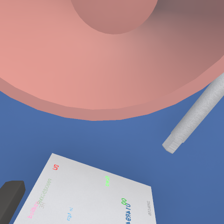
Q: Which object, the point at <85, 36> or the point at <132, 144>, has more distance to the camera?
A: The point at <132, 144>
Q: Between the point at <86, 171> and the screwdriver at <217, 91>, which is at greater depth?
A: The point at <86, 171>
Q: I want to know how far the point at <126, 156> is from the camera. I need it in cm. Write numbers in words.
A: Sixteen centimetres
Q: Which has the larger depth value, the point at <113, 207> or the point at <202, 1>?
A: The point at <113, 207>
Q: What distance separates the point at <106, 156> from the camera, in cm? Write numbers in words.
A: Sixteen centimetres
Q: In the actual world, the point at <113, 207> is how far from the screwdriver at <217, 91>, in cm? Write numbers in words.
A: Nine centimetres
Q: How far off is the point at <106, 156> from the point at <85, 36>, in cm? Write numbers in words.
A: Nine centimetres
